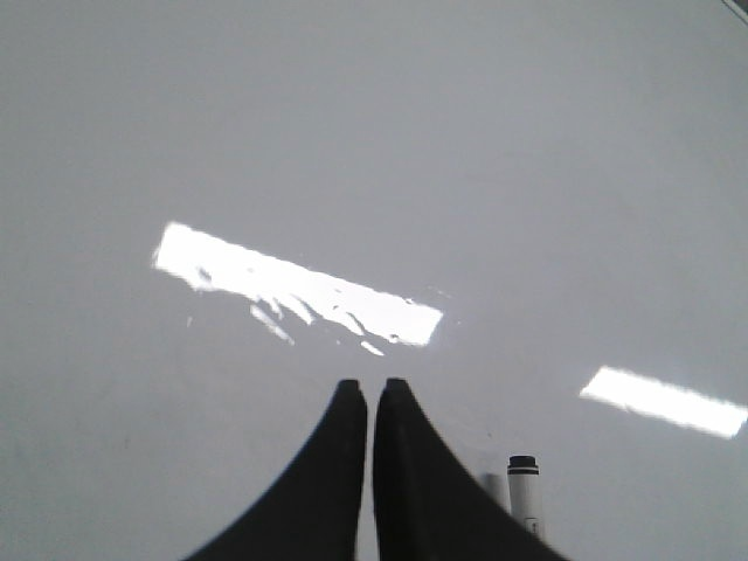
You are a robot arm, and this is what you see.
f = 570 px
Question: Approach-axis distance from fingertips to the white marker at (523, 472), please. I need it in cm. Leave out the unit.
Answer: 13.0

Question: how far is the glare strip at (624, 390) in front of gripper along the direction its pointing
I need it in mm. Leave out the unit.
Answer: 215

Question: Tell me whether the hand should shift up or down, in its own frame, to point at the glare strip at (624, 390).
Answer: down

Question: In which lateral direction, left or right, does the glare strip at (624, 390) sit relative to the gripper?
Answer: right

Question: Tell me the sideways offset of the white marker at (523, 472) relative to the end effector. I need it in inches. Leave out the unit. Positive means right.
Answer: +2.9

